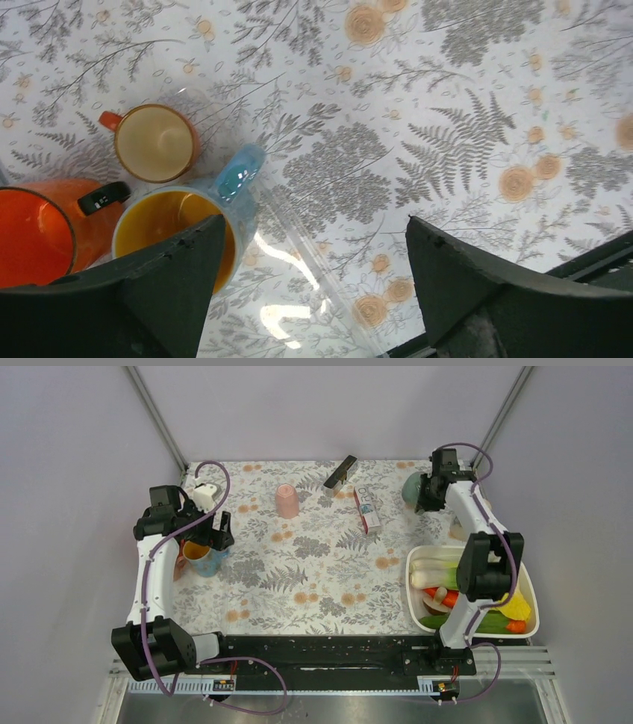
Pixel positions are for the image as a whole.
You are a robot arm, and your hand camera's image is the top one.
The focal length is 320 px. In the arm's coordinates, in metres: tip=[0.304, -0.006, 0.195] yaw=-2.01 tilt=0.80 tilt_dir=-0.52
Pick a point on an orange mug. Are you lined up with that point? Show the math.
Orange mug: pixel (46, 232)
Spot straight below the gripper: (301, 187)
Offset right in the image ~ -0.246 m
Offset up in the image ~ -0.041 m
Image right, in the arm's axes = (cos(yaw), sin(yaw)) = (cos(-2.01), sin(-2.01)) = (-0.425, -0.905)
Image up, in the arm's axes = (-sin(yaw), cos(yaw)) = (0.905, -0.425)
Move = offset right * image right + offset up * image up = -0.246 * (-0.425, -0.905) + (-0.041) * (0.905, -0.425) = (0.067, 0.240) m
Target = tip + move = (0.304, -0.006) + (0.067, 0.240) = (0.371, 0.234) m
Length of the move = sqrt(0.067**2 + 0.240**2) = 0.249 m
Lined up (within 0.02 m)? 0.249 >= 0.02, so no
